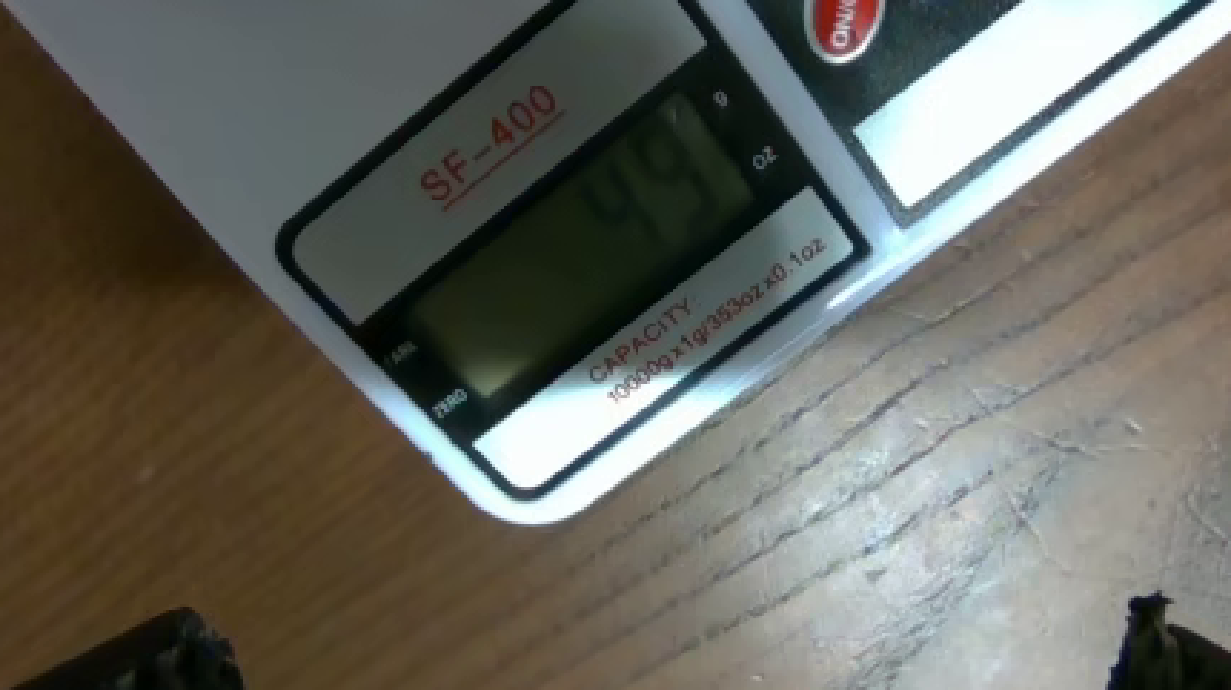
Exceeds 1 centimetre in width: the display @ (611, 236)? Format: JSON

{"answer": true}

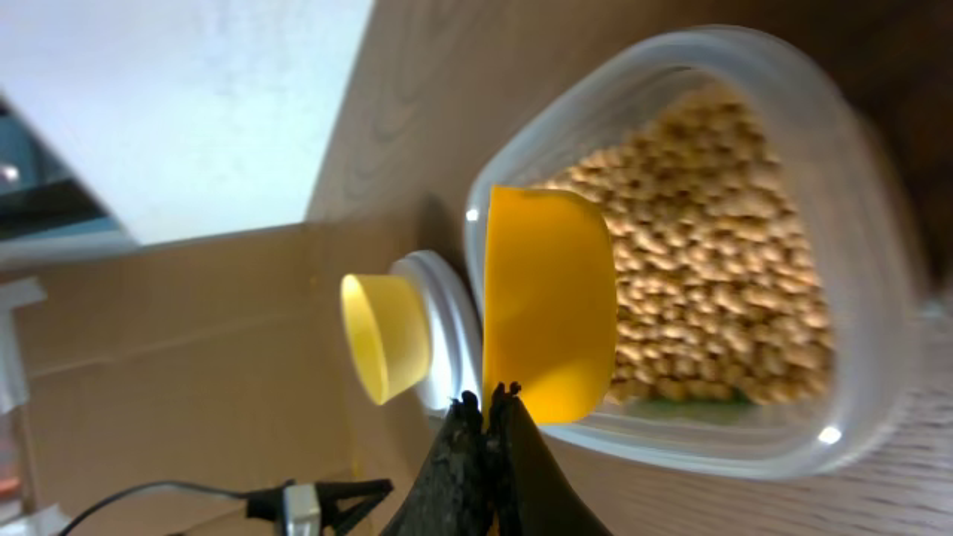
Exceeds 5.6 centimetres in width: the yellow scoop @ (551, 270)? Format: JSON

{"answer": false}

